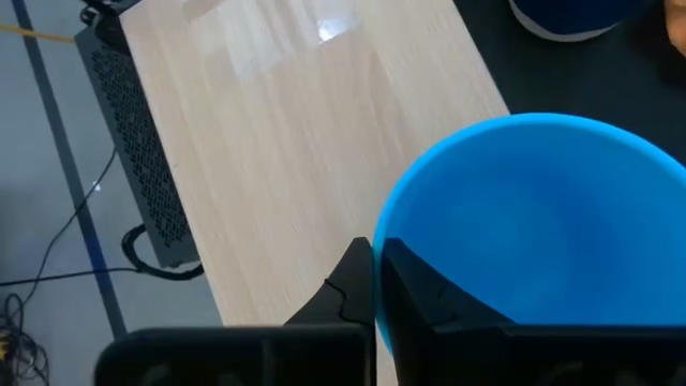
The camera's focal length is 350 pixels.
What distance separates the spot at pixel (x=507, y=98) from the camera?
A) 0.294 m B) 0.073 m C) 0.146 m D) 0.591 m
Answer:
A
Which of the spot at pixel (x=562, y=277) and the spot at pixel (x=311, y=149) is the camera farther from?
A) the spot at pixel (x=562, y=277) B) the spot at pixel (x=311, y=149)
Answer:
B
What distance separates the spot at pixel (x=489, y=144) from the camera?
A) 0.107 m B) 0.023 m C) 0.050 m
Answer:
A
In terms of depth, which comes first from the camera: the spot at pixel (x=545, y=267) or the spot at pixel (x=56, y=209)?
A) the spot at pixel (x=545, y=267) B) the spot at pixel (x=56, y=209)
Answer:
A
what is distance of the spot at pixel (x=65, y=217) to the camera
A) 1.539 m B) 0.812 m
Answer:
A
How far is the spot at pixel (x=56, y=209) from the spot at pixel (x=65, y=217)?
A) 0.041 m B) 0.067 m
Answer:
B
